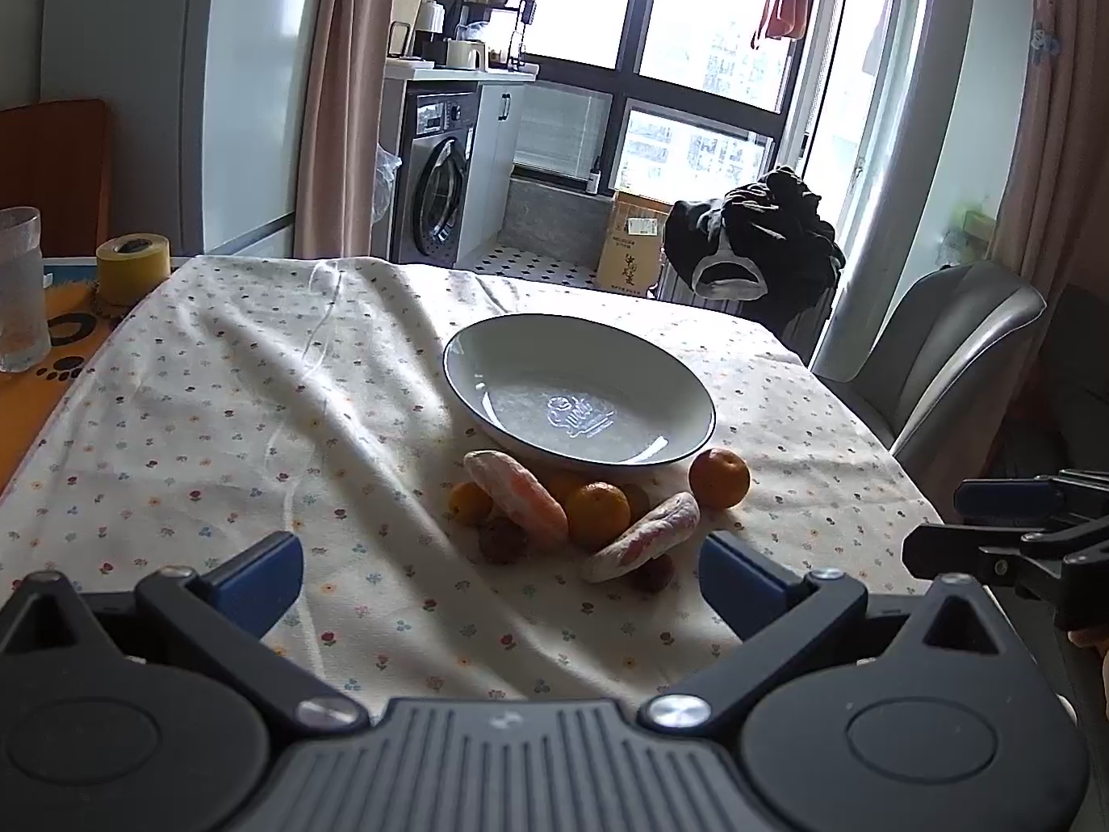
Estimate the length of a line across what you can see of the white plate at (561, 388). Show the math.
Physical size ~ 20.3 cm
Edge pixels: (444, 367), (714, 417)
Apparent size = sqrt((714 - 444)**2 + (417 - 367)**2) = 275 px
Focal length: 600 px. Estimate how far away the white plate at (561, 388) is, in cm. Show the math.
Distance = focal length * physical size / apparent size = 600 * 20.3 / 275 = 44.3 cm
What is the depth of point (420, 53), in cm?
195.5
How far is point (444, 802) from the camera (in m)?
0.046
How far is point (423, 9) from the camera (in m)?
1.926
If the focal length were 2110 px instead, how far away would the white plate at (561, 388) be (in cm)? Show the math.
Distance = focal length * physical size / apparent size = 2110 * 20.3 / 275 = 155.8 cm
